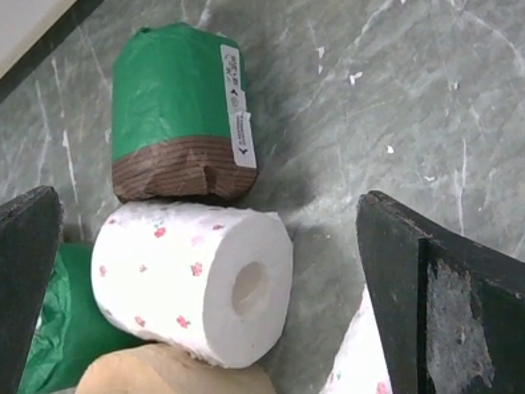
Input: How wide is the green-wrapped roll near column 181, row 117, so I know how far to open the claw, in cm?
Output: Approximately 11.0 cm.
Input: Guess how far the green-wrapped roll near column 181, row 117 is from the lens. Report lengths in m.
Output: The depth is 0.387 m.
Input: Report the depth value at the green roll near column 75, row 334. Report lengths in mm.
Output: I'd estimate 386 mm.
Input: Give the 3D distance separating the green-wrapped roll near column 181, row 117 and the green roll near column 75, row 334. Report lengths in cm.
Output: I get 17.9 cm.
